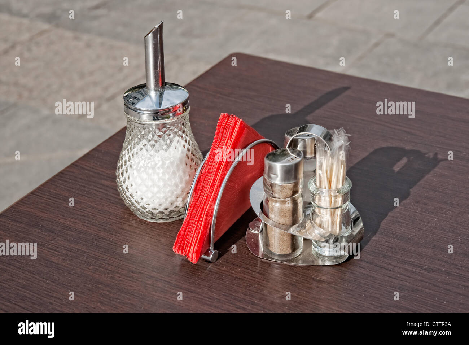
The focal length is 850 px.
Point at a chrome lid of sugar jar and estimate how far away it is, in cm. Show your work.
Location: (156, 86)
Edges: (156, 26), (156, 119)
Apparent size = 119 - 26 = 93 px
Real size ~ 8.0 cm
Distance = focal length * real size / apparent size = 850 * 8.0 / 93 = 73.1 cm
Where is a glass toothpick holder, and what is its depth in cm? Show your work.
Location: (329, 217)
Edges: (329, 189), (329, 256)
Apparent size = 256 - 189 = 67 px
Real size ~ 5.6 cm
Distance = focal length * real size / apparent size = 850 * 5.6 / 67 = 71.0 cm
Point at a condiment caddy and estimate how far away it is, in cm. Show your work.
Location: (317, 218)
Edges: (300, 263), (310, 124)
Apparent size = sqrt((310 - 300)**2 + (263 - 124)**2) = 139 px
Real size ~ 11.9 cm
Distance = focal length * real size / apparent size = 850 * 11.9 / 139 = 72.8 cm
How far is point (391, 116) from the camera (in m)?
0.97
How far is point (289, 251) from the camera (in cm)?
73.8
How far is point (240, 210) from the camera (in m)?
0.79
